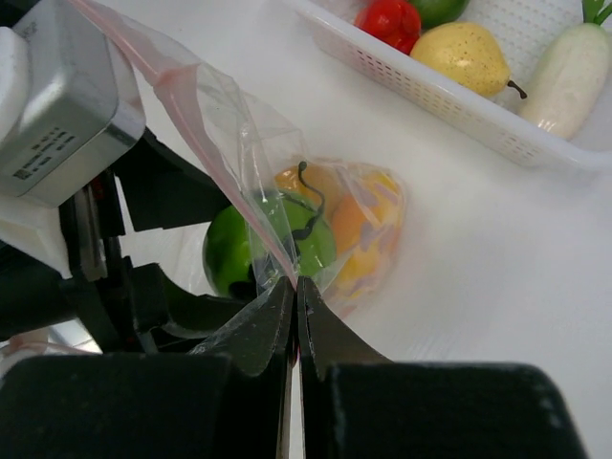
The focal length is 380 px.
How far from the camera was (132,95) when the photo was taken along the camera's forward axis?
10.1 centimetres

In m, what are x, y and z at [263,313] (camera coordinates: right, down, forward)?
(-0.012, 0.022, 0.104)

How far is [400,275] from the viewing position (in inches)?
14.16

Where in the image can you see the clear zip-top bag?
(206, 124)

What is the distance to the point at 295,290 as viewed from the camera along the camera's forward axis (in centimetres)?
12.9

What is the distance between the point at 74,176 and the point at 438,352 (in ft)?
1.07

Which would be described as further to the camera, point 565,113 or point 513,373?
point 565,113

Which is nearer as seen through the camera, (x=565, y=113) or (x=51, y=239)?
(x=51, y=239)

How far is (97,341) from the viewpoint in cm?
16.3

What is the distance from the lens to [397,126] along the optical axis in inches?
15.49

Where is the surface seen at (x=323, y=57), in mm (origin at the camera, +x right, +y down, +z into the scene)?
(20, -197, 421)

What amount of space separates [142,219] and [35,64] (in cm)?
15.3

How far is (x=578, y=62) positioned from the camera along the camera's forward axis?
325 mm

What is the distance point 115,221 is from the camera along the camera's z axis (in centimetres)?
17.1

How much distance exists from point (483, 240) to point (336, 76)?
0.23m

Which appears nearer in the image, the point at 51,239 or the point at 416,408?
the point at 416,408

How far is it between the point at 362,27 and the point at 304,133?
0.12 m

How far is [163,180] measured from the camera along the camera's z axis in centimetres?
21.2
